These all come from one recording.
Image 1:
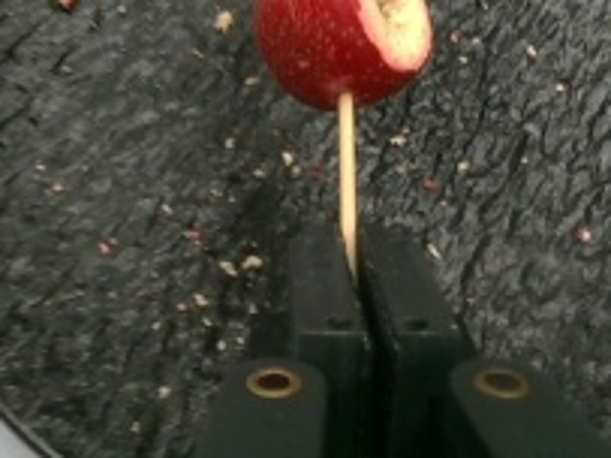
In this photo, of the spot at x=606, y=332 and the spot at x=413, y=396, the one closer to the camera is the spot at x=413, y=396.
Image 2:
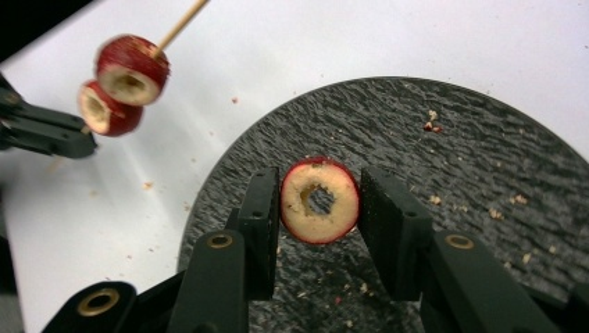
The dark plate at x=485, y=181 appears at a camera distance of 151 mm.
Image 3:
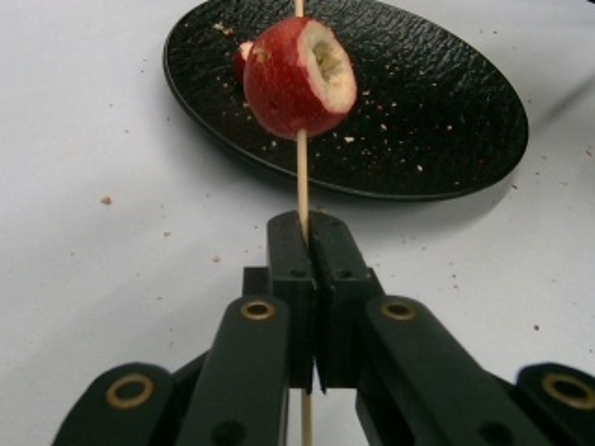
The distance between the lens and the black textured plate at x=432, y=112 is 246 mm.
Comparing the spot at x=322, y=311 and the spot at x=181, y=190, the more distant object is the spot at x=181, y=190.
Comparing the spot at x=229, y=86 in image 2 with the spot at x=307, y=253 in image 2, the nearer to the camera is the spot at x=307, y=253 in image 2.
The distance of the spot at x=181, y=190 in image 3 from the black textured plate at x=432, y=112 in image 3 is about 156 mm.
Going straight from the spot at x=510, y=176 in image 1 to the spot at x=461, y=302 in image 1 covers 39 mm.
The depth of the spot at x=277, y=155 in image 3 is 182 mm.
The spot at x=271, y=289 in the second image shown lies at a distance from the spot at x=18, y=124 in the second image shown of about 195 mm.
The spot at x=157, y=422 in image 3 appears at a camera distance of 50 mm.
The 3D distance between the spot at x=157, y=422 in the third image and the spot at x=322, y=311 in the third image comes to 38 mm.
